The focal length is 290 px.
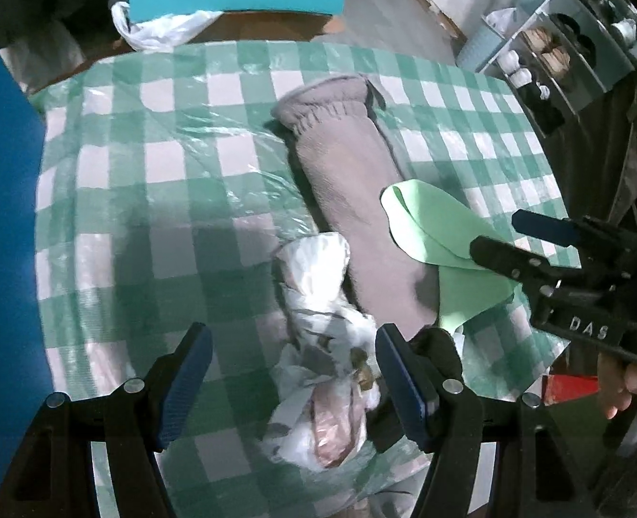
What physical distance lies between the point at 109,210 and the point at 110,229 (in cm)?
1.4

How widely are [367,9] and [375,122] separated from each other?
126.5 cm

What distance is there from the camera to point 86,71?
0.522 feet

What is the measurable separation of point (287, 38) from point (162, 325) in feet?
1.715

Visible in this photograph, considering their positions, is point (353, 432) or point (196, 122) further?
point (196, 122)

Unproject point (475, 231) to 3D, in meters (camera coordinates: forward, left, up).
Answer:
(0.213, -0.128, 0.021)

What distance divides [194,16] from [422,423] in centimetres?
49.2

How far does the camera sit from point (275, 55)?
0.744ft

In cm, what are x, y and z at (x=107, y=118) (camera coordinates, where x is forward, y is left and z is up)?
(16.5, 16.3, 11.0)

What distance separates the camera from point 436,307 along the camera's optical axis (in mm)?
210

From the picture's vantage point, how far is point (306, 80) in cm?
24.0

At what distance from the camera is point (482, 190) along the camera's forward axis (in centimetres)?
29.2

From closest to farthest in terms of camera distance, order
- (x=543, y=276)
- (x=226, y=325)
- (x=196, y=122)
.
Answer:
(x=543, y=276)
(x=226, y=325)
(x=196, y=122)

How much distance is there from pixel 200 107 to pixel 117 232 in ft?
0.400

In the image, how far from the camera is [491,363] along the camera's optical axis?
22.5cm

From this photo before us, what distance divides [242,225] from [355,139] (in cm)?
9.9

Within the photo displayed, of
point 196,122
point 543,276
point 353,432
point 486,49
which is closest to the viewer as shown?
point 543,276

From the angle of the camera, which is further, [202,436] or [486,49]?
[486,49]

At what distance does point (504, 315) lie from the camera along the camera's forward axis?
25.2cm

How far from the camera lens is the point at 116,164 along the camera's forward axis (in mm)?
165

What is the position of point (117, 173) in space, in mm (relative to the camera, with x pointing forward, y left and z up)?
(165, 140, 60)

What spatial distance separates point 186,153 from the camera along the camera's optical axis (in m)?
0.192

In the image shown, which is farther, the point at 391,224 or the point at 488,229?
the point at 488,229
